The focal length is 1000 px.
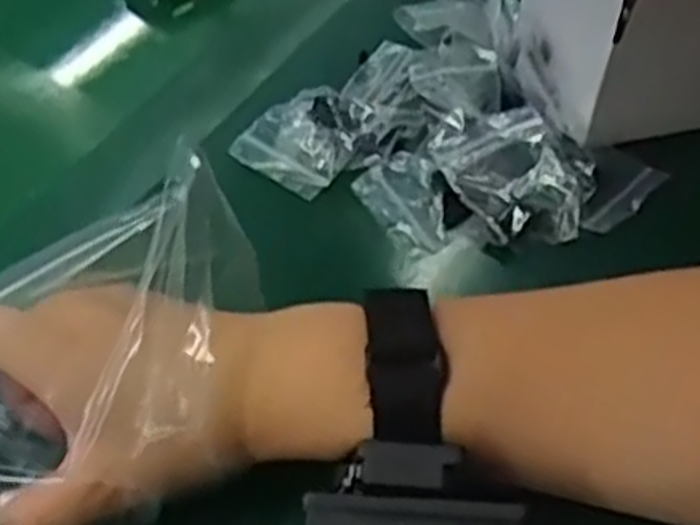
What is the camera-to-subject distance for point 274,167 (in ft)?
1.51

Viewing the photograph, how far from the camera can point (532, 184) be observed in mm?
442

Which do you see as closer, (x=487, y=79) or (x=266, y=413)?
(x=266, y=413)

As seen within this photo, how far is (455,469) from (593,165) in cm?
19.0

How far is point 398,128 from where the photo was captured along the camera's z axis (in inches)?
18.47

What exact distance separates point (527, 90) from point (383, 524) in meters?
0.23

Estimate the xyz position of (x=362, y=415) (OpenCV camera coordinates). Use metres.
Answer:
(0.004, 0.050, 0.326)

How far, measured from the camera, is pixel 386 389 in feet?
1.07

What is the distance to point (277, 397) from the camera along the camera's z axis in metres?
0.33

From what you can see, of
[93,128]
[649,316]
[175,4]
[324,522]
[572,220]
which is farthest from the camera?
[175,4]

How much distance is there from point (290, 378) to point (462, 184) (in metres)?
0.15

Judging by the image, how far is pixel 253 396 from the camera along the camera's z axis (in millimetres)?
327

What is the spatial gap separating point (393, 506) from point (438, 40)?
26.9cm

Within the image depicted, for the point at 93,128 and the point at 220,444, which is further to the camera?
the point at 93,128

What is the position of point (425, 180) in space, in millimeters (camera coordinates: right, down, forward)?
(34, -37, 453)

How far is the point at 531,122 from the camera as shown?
1.501 ft

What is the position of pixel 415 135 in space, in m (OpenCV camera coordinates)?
(0.031, -0.060, 0.471)

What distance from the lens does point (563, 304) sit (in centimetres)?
35.5

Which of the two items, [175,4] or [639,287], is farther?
[175,4]

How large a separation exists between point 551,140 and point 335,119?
10.0 centimetres

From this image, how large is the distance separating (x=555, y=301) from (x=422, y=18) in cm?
20.0

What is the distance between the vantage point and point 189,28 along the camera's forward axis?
594 mm

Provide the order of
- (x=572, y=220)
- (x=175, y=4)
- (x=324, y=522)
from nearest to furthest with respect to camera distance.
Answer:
(x=324, y=522) → (x=572, y=220) → (x=175, y=4)
